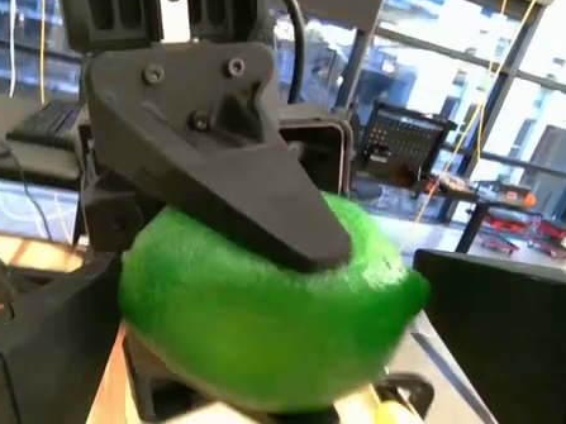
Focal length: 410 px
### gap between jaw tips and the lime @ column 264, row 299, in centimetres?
roughly 2.7 centimetres

